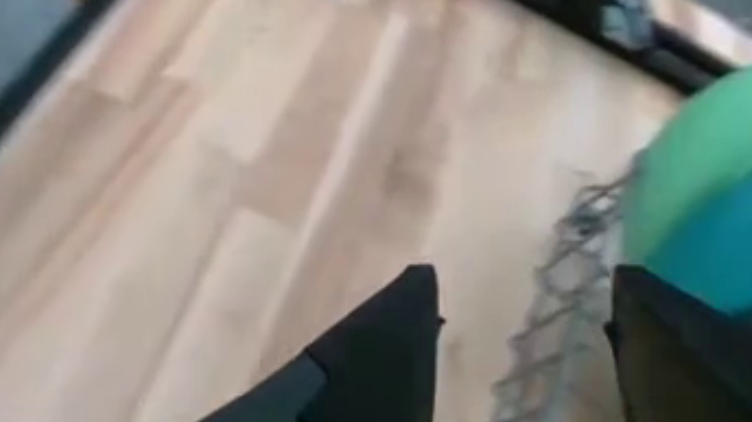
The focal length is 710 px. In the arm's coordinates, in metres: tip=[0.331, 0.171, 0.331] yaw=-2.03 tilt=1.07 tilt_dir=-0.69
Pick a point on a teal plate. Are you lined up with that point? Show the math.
Teal plate: at (748, 259)
Going straight down, the gripper lands: below the image
Offset right in the image ≈ 0.248 m
Offset up in the image ≈ 0.156 m
Image right, in the arm's axes = (cos(yaw), sin(yaw)) = (cos(-2.03), sin(-2.03)) = (-0.443, -0.896)
Image up, in the arm's axes = (-sin(yaw), cos(yaw)) = (0.896, -0.443)
Move = offset right × image right + offset up × image up = 0.248 × (-0.443, -0.896) + 0.156 × (0.896, -0.443) = (0.030, -0.291) m
Target = tip + move = (0.331, 0.171) + (0.030, -0.291) = (0.361, -0.120) m
Length of the move = √(0.030² + (-0.291)²) = 0.293 m
Lined up (within 0.02 m)? 0.293 ≥ 0.02, so no
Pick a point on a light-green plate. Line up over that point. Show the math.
Light-green plate: at (715, 160)
Going straight down, the gripper lands: below the image
Offset right in the image ≈ 0.233 m
Offset up in the image ≈ 0.218 m
Image right, in the arm's axes = (cos(yaw), sin(yaw)) = (cos(-2.03), sin(-2.03)) = (-0.443, -0.896)
Image up, in the arm's axes = (-sin(yaw), cos(yaw)) = (0.896, -0.443)
Move = offset right × image right + offset up × image up = 0.233 × (-0.443, -0.896) + 0.218 × (0.896, -0.443) = (0.092, -0.305) m
Target = tip + move = (0.331, 0.171) + (0.092, -0.305) = (0.423, -0.134) m
Length of the move = √(0.092² + (-0.305)²) = 0.319 m
Already lined up (within 0.02 m)? 0.319 ≥ 0.02, so no
